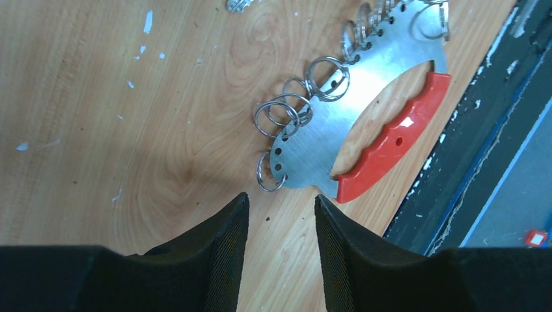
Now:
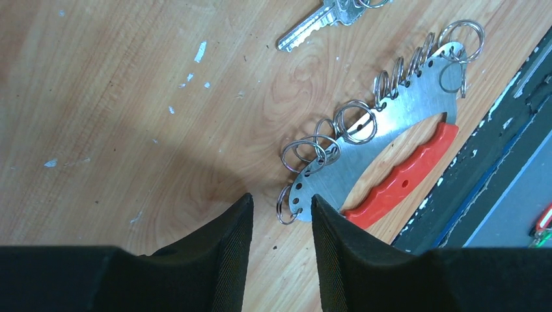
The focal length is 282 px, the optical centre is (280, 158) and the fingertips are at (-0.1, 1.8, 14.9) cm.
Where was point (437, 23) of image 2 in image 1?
out of view
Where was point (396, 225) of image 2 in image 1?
[400, 188]
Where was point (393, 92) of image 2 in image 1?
[365, 43]
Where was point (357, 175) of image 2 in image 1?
[341, 135]
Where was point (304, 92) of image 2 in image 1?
[267, 53]
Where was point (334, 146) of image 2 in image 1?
[308, 106]
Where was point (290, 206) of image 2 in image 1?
[273, 173]
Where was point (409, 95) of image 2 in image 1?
[385, 44]
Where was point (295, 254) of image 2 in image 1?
[292, 225]
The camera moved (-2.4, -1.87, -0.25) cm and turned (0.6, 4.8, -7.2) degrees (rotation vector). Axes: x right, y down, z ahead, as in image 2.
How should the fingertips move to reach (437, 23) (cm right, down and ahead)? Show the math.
Match in image 1: out of view, so can't triangulate
Estimated depth ≈ 16.3 cm
Right of the camera ≈ 9.2 cm
Down from the camera ≈ -8.0 cm
From the fingertips = (right, down, depth) - fingertips = (9.2, -8.0, 16.3) - (-0.1, 1.8, 14.9) = (9.3, -9.8, 1.4) cm
Between the fingers? no
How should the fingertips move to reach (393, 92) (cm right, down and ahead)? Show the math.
Match in image 1: (365, 43)
Lens distortion: small
With the camera's turn undone = (365, 43) rotated by (-0.6, -4.8, 7.2) degrees = (353, 59)
Disparity in x = 353 - 393 = -40 px
Pixels from centre = 353 - 280 = 73 px
Depth = (focal length * move right - pixels from centre * move ahead) / disparity = (282 * (-2.4) - 73 * (-0.25)) / (-40) = (-676.8 - (-18.25)) / (-40) = -658.55 / (-40) = 16.5 cm
Right of the camera = (x - centre x) * depth / focal length = (393 - 280) * 16.5 / 282 = 6.6 cm
Down from the camera = (y - centre y) * depth / focal length = (92 - 158) * 16.5 / 282 = -3.9 cm
From the fingertips = (right, down, depth) - fingertips = (6.6, -3.9, 16.5) - (-0.1, 1.8, 14.9) = (6.7, -5.7, 1.6) cm
Between the fingers? no
